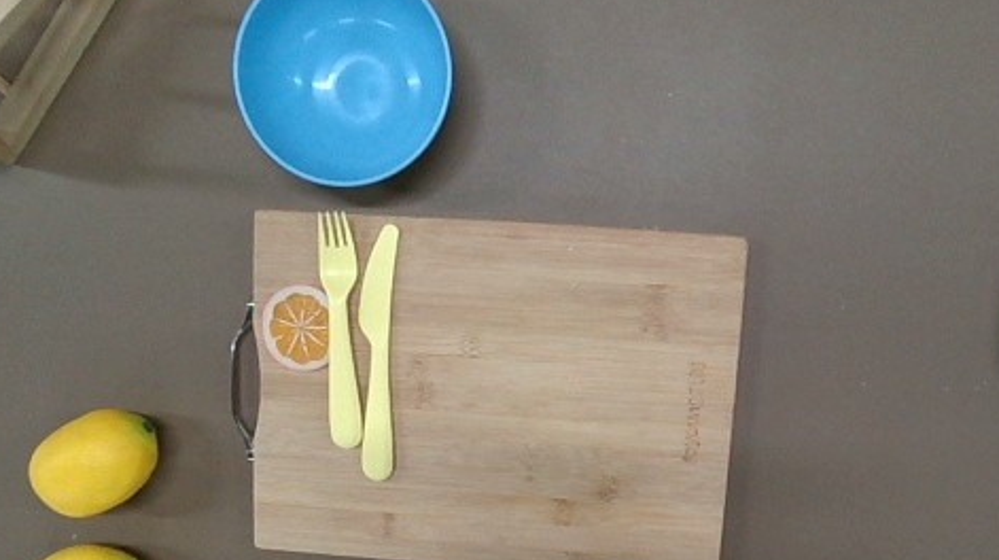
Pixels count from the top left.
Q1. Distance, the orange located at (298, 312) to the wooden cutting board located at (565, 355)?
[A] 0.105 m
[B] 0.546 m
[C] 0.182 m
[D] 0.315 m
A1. C

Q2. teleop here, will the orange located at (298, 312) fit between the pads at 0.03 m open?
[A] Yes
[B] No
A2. B

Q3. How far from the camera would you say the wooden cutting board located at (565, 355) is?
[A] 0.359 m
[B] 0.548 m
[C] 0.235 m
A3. B

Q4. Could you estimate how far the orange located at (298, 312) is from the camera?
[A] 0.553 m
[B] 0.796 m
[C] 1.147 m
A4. A

